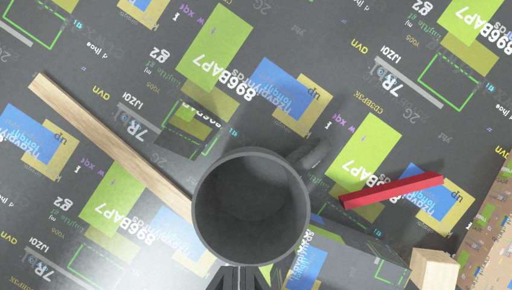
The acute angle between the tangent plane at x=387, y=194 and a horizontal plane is 1°.
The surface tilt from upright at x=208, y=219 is 4°.
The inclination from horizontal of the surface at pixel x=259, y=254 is 89°.
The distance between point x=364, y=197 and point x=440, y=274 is 10 cm.
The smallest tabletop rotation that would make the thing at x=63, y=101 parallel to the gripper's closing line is 40°.
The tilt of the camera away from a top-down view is 7°.
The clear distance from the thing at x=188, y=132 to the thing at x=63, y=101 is 3 cm.
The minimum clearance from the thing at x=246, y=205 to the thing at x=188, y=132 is 2 cm.
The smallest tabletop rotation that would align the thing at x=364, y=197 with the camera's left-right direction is 16°.
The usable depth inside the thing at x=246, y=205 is 7 cm.
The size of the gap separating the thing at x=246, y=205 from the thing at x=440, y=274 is 13 cm.
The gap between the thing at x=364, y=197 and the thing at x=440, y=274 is 6 cm.
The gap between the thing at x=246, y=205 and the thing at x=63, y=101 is 1 cm.
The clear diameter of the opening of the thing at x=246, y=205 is 8 cm.
